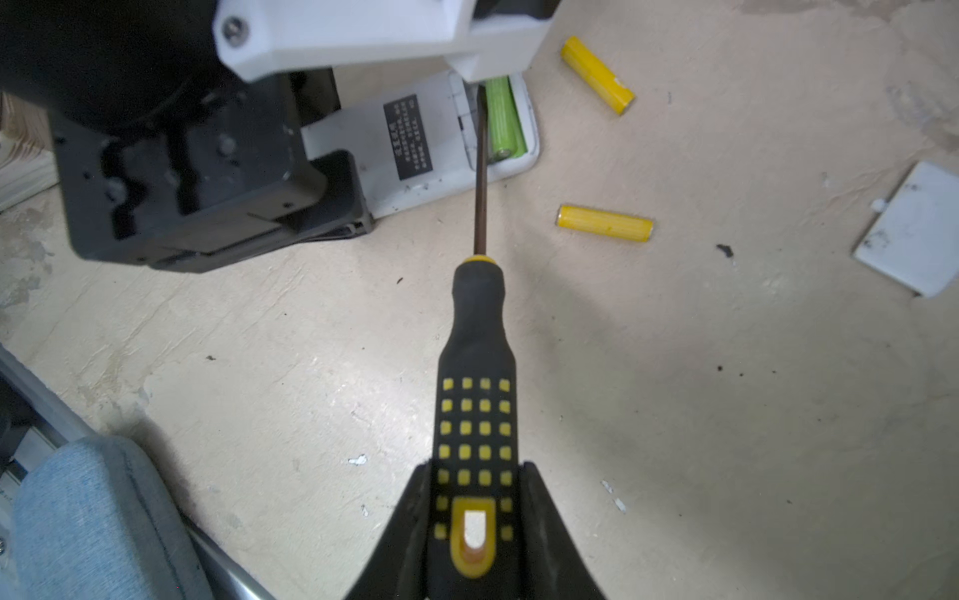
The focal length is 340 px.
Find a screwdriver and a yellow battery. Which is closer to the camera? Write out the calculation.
Screwdriver: pixel (474, 478), depth ≈ 7.5 cm
Yellow battery: pixel (581, 59), depth ≈ 16.4 cm
Depths: 7.5 < 16.4
Closer to the camera: screwdriver
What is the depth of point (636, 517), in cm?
15.7
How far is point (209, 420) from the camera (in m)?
0.189
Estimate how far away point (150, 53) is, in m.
0.067
